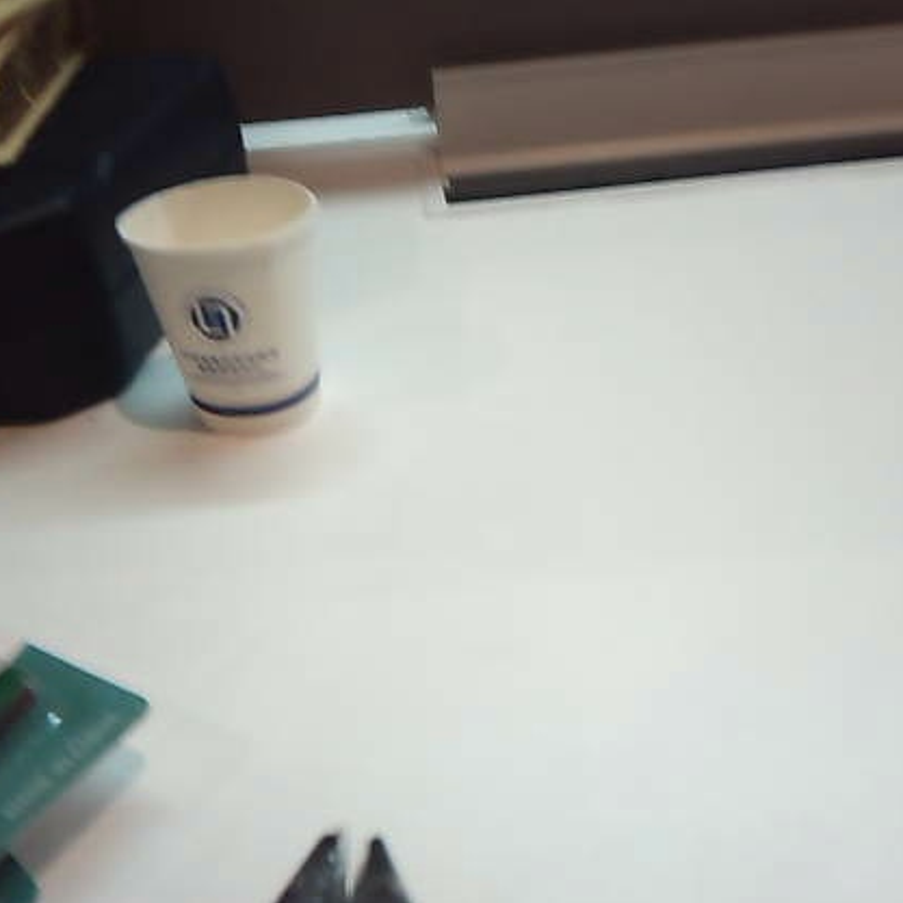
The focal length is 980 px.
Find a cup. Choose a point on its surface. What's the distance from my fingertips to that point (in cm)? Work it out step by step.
Where the fingertips would meet: pixel (348, 877), depth ≈ 9.5 cm
Cup: pixel (265, 371), depth ≈ 38.3 cm
Forward = object depth - fingertip depth = 38.3 - 9.5 = 28.8 cm
Right of the fingertips ≈ -6.1 cm
Down from the fingertips ≈ -8.2 cm
Total distance = √(forward² + right² + down²) = √(28.8² + (-6.1)² + (-8.2)²) = 30.6 cm
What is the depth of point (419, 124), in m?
0.70
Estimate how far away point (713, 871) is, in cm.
23.3
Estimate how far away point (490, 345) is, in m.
0.45
